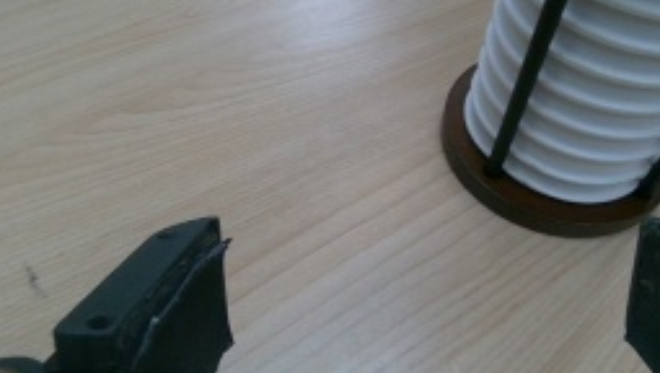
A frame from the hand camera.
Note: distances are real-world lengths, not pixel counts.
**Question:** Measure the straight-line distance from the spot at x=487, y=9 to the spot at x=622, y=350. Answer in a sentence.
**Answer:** The straight-line distance between the spot at x=487, y=9 and the spot at x=622, y=350 is 20.6 cm.

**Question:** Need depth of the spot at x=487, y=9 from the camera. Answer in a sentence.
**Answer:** From the lens, the spot at x=487, y=9 is about 32.3 cm away.

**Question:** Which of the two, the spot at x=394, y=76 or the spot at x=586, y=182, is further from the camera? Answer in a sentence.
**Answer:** Of the pair the spot at x=394, y=76 and the spot at x=586, y=182, the one farther out is the spot at x=394, y=76.

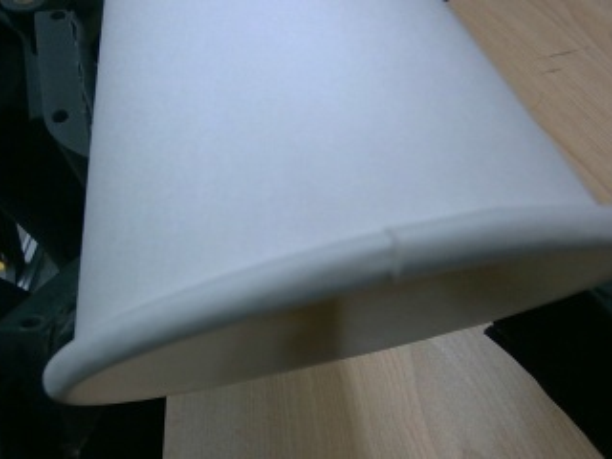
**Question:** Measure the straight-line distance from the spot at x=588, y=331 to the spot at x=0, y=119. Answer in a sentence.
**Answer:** The straight-line distance between the spot at x=588, y=331 and the spot at x=0, y=119 is 36.4 cm.

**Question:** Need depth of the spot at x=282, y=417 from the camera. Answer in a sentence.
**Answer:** From the lens, the spot at x=282, y=417 is about 18.8 cm away.

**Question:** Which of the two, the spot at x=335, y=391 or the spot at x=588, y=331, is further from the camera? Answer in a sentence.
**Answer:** Of the pair the spot at x=335, y=391 and the spot at x=588, y=331, the one farther out is the spot at x=335, y=391.

